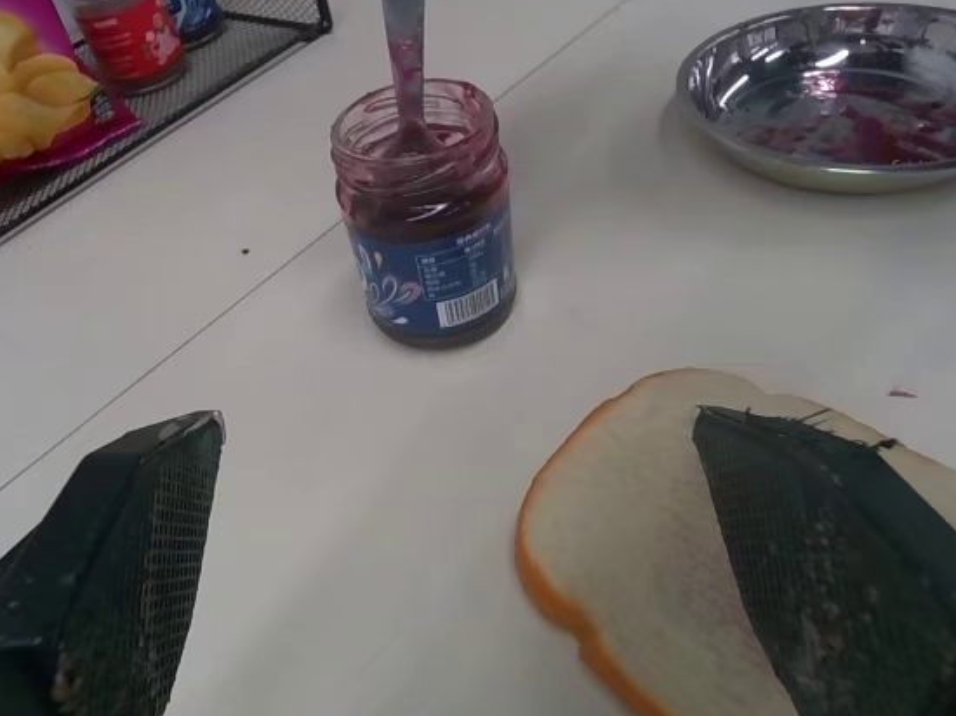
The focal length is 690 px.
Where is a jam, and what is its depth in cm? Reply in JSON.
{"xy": [421, 195], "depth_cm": 21.1}
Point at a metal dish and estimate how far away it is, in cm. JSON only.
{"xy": [823, 98], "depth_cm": 31.0}
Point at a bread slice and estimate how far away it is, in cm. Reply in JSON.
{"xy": [621, 558], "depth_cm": 18.1}
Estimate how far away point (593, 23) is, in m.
0.42
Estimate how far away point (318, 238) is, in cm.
32.2
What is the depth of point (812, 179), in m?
0.27
